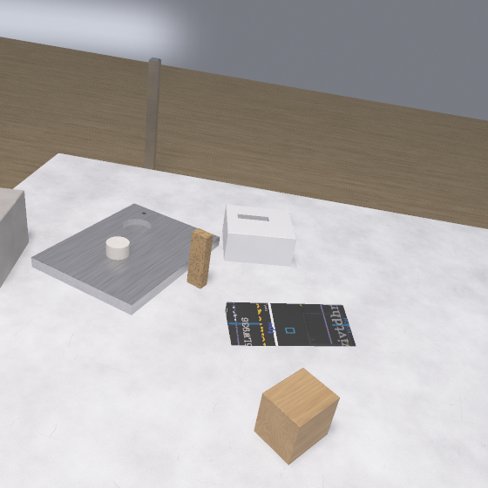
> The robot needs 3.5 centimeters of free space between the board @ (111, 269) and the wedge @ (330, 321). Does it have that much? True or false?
True.
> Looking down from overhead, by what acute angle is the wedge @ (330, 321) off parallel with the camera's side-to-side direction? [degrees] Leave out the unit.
8
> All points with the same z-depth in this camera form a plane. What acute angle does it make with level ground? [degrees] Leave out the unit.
60
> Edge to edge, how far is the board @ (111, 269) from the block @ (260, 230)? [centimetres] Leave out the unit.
0.5
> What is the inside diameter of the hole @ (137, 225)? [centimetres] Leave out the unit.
3.4
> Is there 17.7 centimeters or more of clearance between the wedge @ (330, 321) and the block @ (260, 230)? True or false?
False.
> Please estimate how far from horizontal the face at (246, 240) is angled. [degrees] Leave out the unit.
90
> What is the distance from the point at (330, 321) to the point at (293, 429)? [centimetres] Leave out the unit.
17.3
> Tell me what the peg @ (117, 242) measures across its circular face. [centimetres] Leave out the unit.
2.5
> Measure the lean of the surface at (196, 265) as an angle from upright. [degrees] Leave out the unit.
0
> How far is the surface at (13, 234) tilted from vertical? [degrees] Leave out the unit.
0
